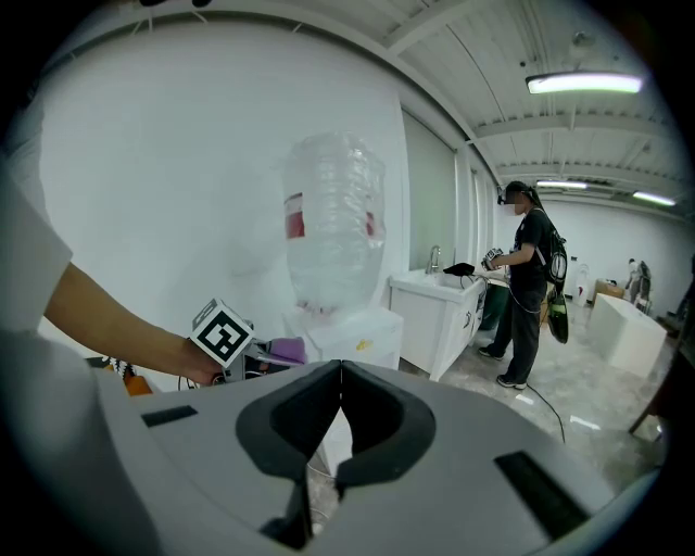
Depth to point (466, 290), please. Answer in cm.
84.2 cm.
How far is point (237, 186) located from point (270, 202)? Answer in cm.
16.9 cm.
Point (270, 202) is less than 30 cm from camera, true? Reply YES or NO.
NO.
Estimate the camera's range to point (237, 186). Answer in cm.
58.2 cm.
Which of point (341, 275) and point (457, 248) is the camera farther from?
Point (457, 248).
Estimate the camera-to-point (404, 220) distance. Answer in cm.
116.2 cm.
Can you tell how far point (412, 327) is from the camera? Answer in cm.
105.1 cm.
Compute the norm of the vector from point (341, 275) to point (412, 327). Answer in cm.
88.8 cm.
